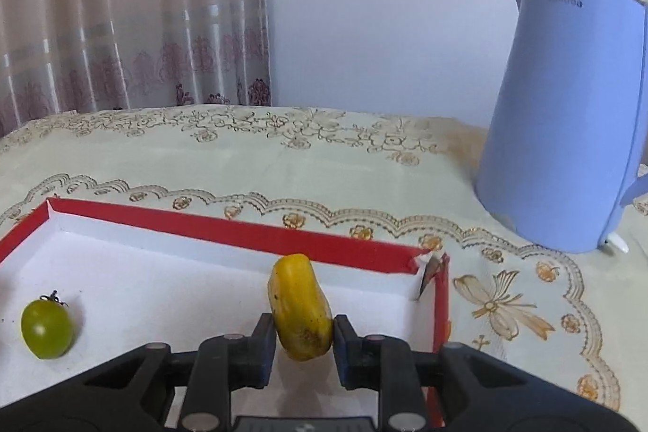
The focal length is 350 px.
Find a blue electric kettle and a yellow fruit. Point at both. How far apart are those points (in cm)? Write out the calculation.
Blue electric kettle: at (575, 125), depth ≈ 19.6 cm
Yellow fruit: at (301, 309), depth ≈ 12.6 cm
Gap across the image ≈ 23.1 cm
Depth gap = 19.6 - 12.6 = 7.0 cm
Straight-line distance = sqrt(gap across the image^2 + depth gap^2) = sqrt(23.1^2 + 7.0^2) = 24.1 cm
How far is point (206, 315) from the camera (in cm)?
20.0
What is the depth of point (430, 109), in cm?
93.4
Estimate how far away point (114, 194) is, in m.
0.318
